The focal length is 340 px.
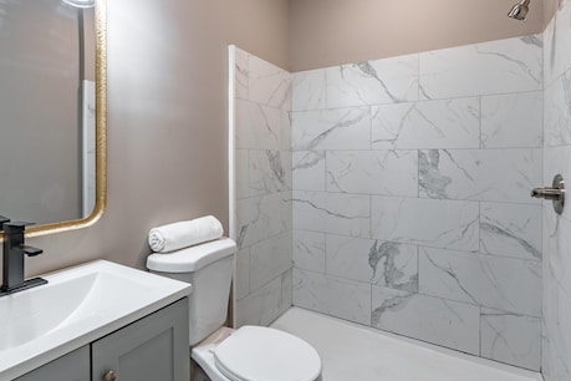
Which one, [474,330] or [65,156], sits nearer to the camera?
[65,156]

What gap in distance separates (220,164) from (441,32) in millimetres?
1541

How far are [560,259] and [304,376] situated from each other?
122cm

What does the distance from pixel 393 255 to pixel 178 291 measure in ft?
5.38

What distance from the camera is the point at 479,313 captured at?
83.6 inches

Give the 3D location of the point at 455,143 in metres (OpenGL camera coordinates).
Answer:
(0.98, 0.28, -2.09)

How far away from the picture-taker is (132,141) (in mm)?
1348

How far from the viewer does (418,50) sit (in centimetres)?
214

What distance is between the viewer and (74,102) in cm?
115

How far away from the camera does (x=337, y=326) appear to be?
8.03ft

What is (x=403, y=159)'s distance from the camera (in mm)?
2222

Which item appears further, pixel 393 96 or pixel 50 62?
pixel 393 96

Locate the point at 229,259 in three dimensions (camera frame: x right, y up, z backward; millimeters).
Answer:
(-270, -317, -1580)

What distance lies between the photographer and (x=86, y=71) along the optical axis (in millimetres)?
1167

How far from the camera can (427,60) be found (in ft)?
6.94

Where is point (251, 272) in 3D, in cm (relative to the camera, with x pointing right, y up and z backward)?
(-23, -51, -215)

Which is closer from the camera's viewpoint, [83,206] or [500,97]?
[83,206]

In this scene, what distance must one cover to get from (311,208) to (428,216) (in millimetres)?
764

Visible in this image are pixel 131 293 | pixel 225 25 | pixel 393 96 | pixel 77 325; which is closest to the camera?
pixel 77 325

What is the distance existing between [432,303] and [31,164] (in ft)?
7.33

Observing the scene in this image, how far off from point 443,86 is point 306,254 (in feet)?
4.71

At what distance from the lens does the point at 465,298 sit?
2.15 meters

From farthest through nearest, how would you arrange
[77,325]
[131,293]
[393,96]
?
[393,96], [131,293], [77,325]
